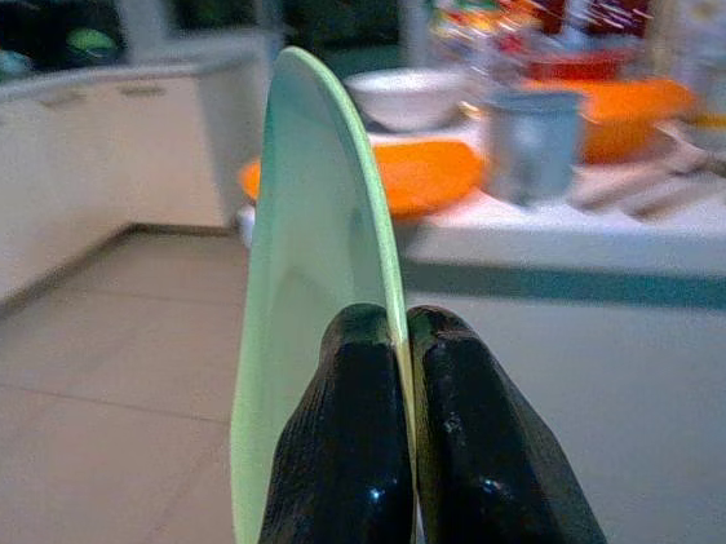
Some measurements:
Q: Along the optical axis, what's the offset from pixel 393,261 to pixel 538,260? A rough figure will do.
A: The gap is 0.28 m.
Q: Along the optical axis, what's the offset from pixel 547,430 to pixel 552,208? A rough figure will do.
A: The gap is 0.30 m.
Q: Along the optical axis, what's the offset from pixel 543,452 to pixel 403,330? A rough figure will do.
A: The gap is 0.02 m.
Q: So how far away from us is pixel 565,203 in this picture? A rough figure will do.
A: 0.37 m or so.
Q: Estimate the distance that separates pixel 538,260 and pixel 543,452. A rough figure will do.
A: About 0.33 m, straight-line.
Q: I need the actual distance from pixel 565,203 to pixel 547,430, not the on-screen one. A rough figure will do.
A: It comes to 0.34 m.
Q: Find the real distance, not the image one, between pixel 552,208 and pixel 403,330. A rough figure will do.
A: I get 0.32 m.
